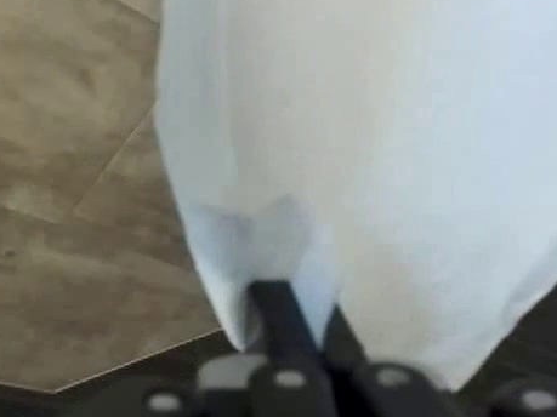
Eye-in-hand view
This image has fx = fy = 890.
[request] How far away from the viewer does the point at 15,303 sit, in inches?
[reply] 76.8 inches or so.
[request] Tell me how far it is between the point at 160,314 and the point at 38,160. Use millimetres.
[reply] Close to 659 millimetres.
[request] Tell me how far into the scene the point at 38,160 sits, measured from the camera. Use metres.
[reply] The camera is 1.718 metres from the point at 38,160.
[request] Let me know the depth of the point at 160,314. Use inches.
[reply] Approximately 88.1 inches.
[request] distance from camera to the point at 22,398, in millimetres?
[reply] Around 2191 millimetres.
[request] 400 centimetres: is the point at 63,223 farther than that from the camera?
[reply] nope
